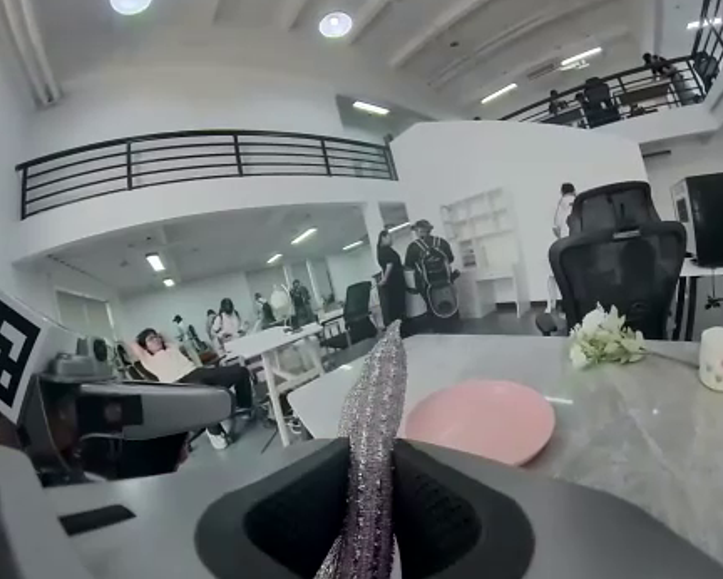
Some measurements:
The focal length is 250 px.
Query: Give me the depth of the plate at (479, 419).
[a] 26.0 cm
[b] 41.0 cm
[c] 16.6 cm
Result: b
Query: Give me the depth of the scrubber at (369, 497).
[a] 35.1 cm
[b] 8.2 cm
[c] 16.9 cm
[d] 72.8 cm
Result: b
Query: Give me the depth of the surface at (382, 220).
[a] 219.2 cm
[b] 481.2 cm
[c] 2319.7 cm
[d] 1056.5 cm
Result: b
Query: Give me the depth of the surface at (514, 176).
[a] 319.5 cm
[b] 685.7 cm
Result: a
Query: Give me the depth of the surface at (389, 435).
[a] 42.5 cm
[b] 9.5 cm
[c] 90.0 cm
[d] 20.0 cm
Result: b
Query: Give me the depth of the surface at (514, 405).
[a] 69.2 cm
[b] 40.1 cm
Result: b
